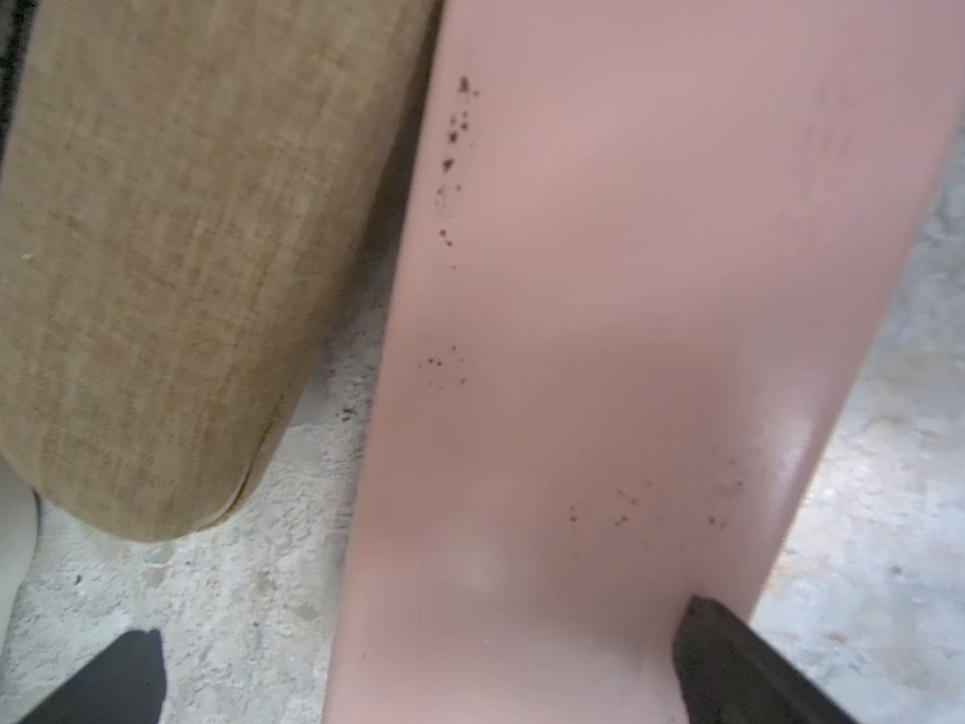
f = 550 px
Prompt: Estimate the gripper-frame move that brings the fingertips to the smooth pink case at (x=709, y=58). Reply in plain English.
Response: The TCP reaches the smooth pink case after a tool-frame translation of 3.8 cm right, 8.5 cm up and 2.0 cm forward.

